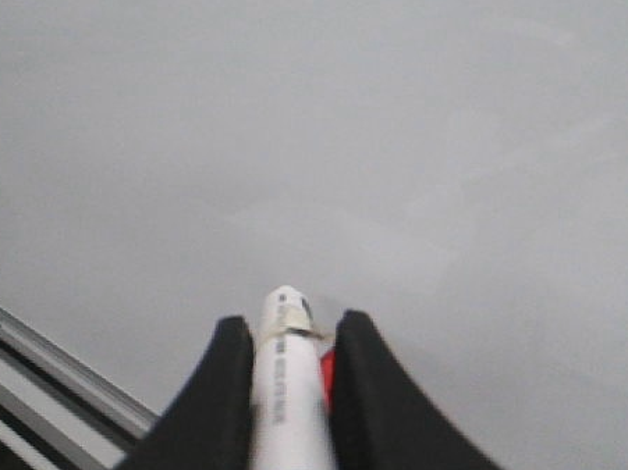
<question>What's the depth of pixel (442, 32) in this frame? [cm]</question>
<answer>Somewhere near 19.9 centimetres.</answer>
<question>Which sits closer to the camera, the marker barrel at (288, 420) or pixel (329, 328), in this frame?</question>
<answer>The marker barrel at (288, 420), I think.</answer>
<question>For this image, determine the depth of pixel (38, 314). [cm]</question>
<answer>Estimated at 39.4 centimetres.</answer>
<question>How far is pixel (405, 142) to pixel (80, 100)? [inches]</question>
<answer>Around 6.6 inches.</answer>
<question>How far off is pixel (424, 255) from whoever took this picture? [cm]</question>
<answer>The depth is 23.0 centimetres.</answer>
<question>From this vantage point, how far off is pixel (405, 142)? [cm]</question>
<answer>21.8 centimetres, roughly.</answer>
